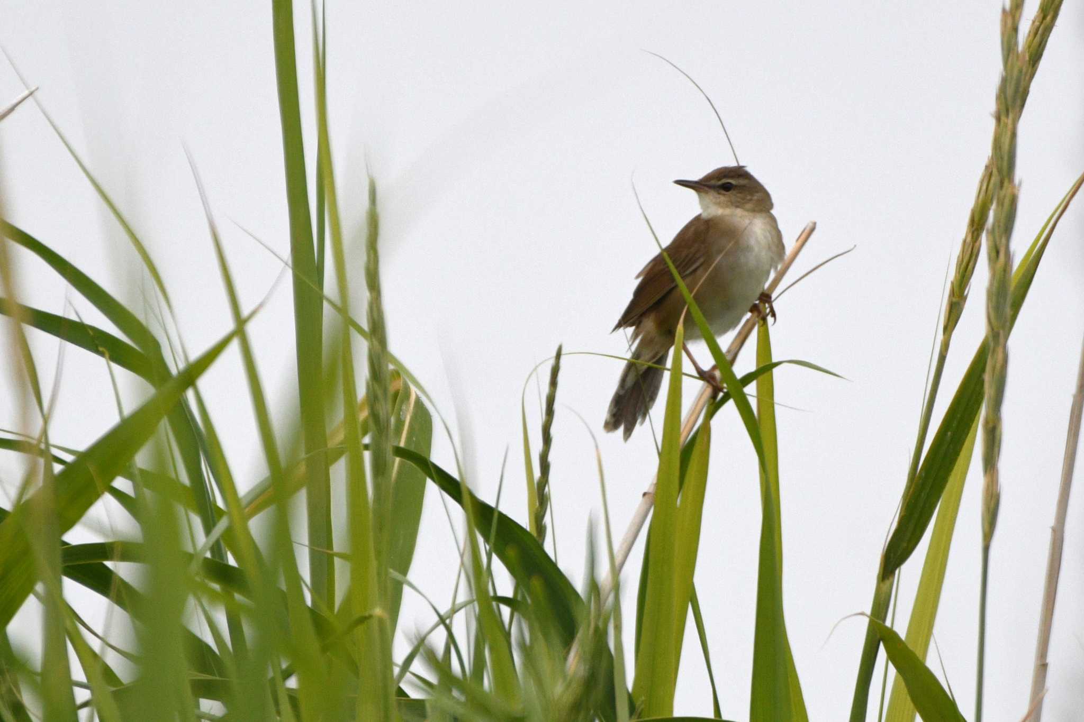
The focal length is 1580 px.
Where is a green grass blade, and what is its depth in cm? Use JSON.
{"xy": [661, 567], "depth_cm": 63.0}
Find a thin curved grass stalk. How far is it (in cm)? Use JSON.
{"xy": [697, 412], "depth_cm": 76.0}
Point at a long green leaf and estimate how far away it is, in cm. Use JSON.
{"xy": [408, 486], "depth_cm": 71.5}
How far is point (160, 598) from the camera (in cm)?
49.4
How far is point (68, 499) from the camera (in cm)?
56.3
